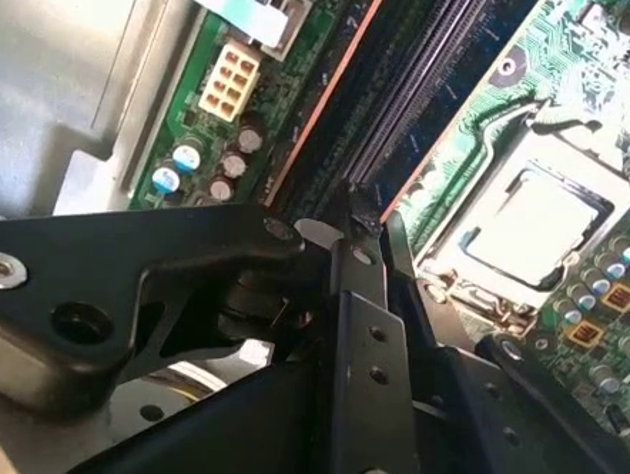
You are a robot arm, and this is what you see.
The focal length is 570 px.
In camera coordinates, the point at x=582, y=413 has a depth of 10cm.
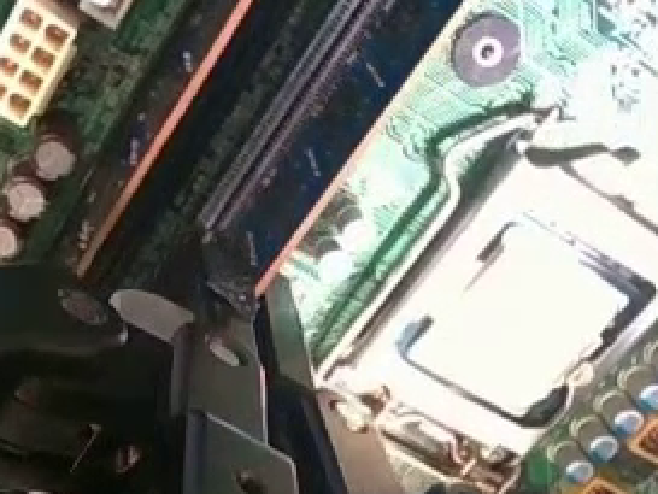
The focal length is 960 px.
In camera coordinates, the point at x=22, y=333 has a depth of 10cm.
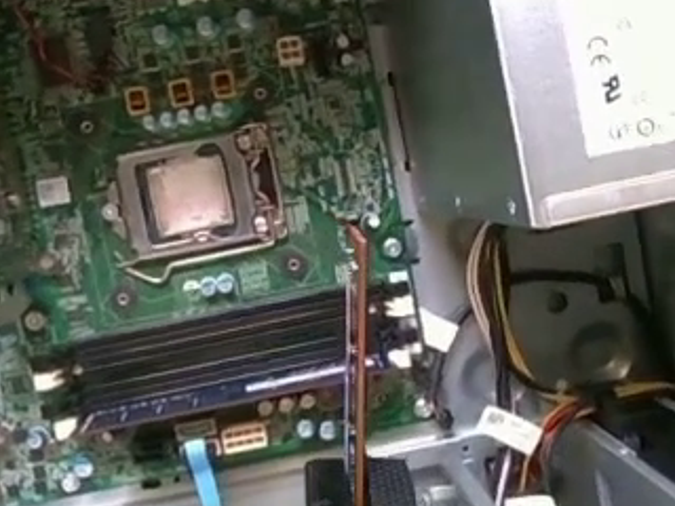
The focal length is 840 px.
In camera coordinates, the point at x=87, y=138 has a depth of 35cm.
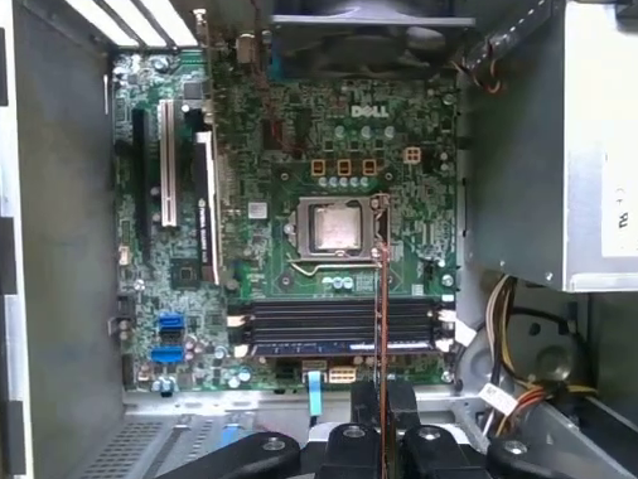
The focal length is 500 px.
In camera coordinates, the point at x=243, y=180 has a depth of 36cm.
